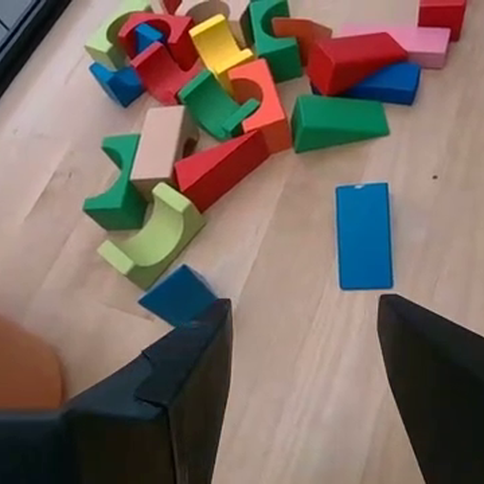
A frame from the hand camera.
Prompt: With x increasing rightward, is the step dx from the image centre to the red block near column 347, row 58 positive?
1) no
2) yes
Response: 2) yes

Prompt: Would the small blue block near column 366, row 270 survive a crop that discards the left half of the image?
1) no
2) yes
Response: 2) yes

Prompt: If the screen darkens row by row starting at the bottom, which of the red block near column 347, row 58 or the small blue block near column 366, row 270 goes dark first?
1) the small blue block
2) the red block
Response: 1) the small blue block

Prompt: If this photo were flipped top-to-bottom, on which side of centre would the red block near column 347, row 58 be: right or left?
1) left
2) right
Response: 2) right

